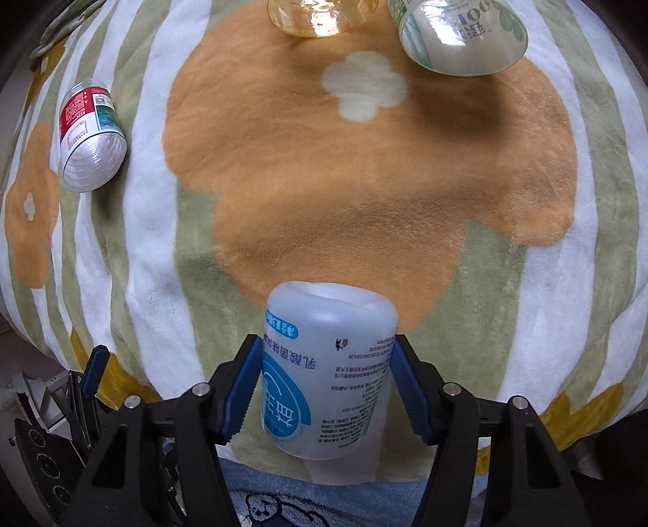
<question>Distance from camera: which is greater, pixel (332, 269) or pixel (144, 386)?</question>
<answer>Pixel (144, 386).</answer>
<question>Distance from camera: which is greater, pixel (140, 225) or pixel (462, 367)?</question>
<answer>Pixel (140, 225).</answer>
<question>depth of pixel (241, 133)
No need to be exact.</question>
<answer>Roughly 5 inches.</answer>
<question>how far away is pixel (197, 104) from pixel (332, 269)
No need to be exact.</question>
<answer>Roughly 5 inches.</answer>
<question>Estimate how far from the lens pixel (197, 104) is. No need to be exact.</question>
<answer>Roughly 5 inches.</answer>
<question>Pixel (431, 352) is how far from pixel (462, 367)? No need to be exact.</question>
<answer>Roughly 1 inch.</answer>
